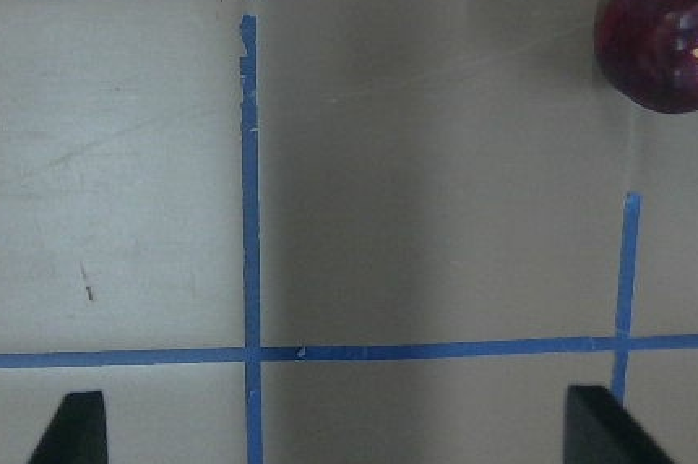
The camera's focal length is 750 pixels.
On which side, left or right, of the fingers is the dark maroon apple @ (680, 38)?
Right
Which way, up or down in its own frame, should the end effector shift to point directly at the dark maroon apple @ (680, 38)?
Up
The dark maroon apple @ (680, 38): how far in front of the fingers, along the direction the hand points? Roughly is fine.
23 cm
